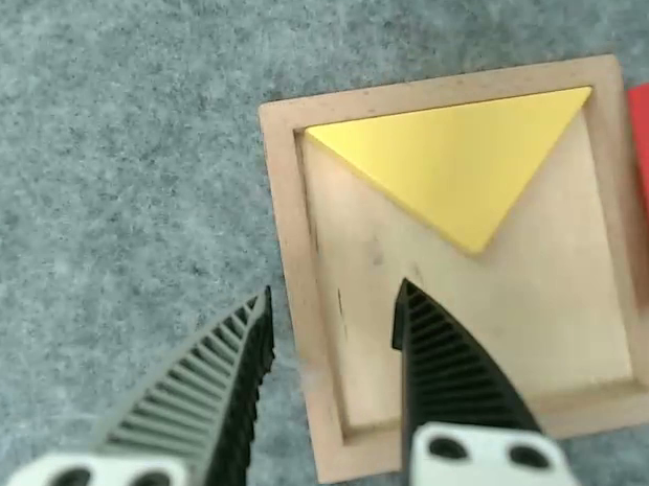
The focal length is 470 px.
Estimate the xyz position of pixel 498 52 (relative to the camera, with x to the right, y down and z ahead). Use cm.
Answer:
(6.1, -6.6, 16.6)

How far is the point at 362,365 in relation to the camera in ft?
0.52

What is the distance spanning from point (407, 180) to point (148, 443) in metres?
0.11

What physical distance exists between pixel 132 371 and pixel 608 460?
0.532 ft

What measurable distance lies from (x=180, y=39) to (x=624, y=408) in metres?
0.19

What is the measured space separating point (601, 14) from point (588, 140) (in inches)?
1.84

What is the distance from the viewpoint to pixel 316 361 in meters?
0.15

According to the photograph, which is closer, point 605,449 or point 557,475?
point 557,475

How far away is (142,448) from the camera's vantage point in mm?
78

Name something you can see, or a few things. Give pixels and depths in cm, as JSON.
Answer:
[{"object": "yellow triangle", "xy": [457, 163], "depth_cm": 15.3}, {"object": "tray", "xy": [310, 331], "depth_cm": 15.5}]

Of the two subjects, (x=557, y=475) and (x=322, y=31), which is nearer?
(x=557, y=475)

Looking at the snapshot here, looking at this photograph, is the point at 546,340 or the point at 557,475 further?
the point at 546,340

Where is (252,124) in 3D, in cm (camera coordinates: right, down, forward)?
(-2.4, -4.0, 16.1)

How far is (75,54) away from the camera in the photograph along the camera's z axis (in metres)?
0.16

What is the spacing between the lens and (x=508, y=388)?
0.09m

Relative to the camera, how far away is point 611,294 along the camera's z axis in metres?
0.16

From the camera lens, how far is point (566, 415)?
15.1 cm

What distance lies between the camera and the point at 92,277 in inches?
6.15
